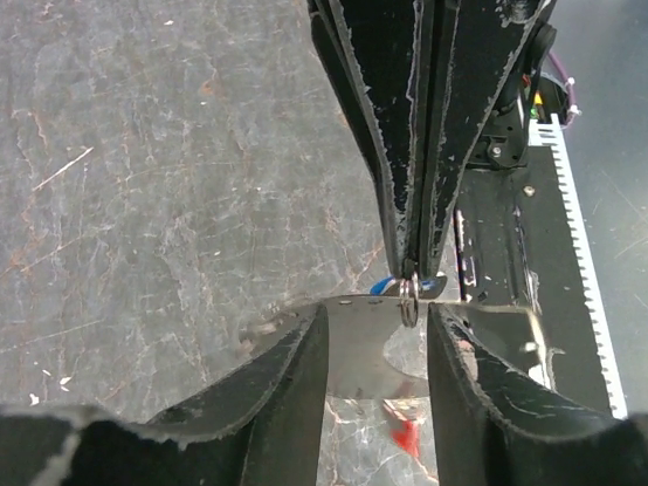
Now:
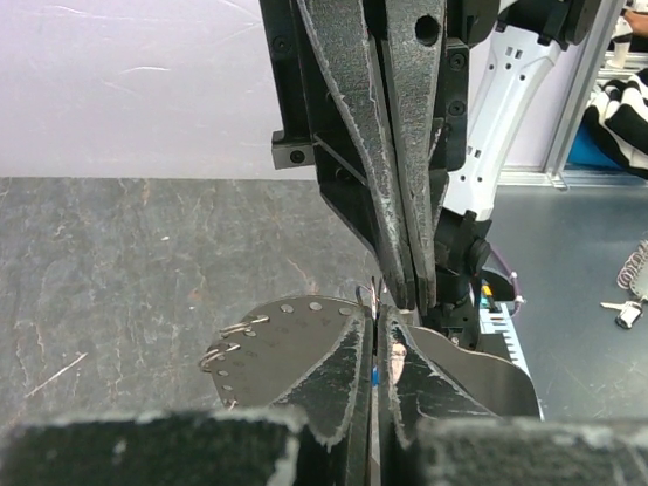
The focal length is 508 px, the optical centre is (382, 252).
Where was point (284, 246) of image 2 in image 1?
[306, 37]
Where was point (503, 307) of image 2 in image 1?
[554, 118]
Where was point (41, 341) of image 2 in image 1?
[42, 132]
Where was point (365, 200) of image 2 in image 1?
moved
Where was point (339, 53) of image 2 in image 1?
out of view
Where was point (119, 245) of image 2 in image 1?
[117, 29]
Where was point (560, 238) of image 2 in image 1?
[630, 41]
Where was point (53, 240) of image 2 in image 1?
[41, 20]
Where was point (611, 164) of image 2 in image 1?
out of view
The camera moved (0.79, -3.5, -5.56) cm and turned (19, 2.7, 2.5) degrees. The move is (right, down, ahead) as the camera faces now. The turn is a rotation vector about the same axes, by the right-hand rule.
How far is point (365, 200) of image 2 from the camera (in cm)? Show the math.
Same point in image 1: it moved, so can't triangulate
Depth: about 17.5 cm
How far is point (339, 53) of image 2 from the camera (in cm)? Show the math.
Same point in image 1: out of view, so can't triangulate
Depth: about 14.8 cm
